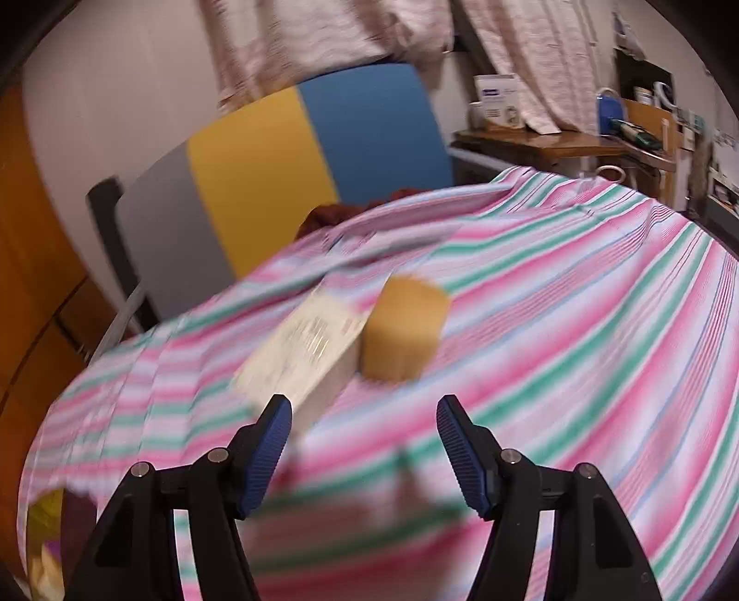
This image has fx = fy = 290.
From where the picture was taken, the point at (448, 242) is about 29.5cm away.
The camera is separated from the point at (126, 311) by 69.5cm.
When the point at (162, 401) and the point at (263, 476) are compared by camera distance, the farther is the point at (162, 401).
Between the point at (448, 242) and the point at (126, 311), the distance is 96.5cm.
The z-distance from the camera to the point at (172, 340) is 33.1cm.
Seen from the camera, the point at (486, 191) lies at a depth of 42.2cm.
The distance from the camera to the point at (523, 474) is 6.1cm.
